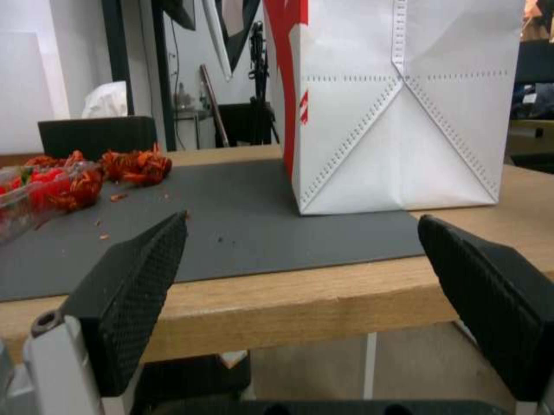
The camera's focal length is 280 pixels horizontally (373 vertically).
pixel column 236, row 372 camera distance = 108.2 cm.
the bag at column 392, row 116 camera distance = 25.9 cm.
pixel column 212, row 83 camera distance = 276.6 cm.
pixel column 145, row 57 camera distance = 109.9 cm.
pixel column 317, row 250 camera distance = 21.3 cm.
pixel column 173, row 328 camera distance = 16.2 cm.
